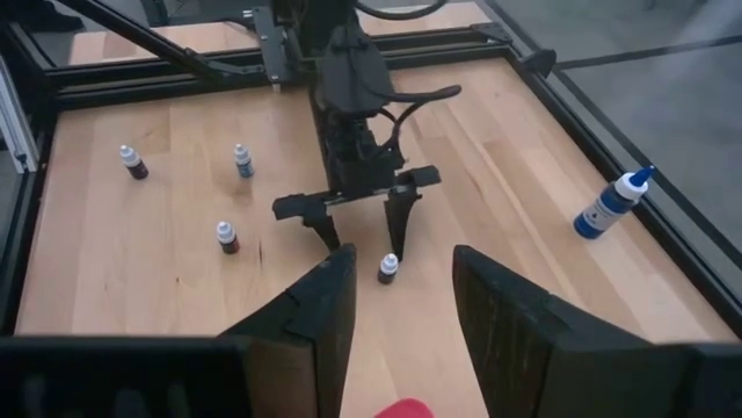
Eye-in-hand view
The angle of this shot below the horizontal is 55 degrees.
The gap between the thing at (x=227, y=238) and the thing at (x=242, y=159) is 95 mm.
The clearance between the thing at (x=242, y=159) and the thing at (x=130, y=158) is 111 mm.
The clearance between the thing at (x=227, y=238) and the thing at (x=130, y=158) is 148 mm.
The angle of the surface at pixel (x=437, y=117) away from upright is 90 degrees.
